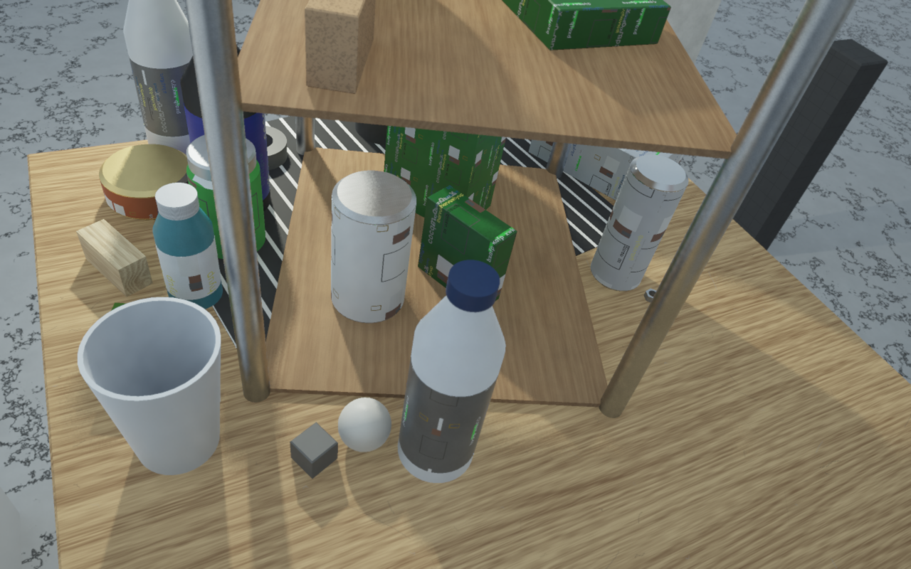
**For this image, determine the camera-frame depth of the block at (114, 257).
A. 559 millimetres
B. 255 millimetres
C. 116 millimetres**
A

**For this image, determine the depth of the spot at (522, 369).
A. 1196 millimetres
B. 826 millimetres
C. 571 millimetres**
C

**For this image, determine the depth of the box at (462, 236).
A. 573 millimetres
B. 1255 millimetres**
A

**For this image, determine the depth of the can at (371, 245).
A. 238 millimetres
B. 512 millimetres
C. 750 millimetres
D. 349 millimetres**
B

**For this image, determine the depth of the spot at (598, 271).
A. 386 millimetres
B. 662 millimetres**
B

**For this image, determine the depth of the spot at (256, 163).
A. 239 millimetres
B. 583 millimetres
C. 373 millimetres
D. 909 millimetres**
B

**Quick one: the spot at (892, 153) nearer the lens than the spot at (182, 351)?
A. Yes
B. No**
B

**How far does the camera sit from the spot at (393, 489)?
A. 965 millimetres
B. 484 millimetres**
B

